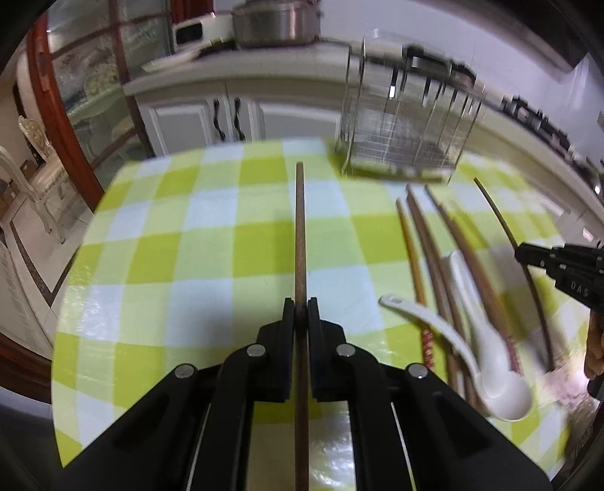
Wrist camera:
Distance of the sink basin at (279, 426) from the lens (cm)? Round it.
There isn't a sink basin in this view.

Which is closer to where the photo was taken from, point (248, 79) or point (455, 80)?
point (455, 80)

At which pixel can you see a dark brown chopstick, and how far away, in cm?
(299, 234), 16 cm

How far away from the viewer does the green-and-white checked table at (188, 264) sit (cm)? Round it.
19 cm

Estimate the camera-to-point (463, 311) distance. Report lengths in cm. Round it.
17 cm

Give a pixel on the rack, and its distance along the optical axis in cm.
(404, 125), 21 cm

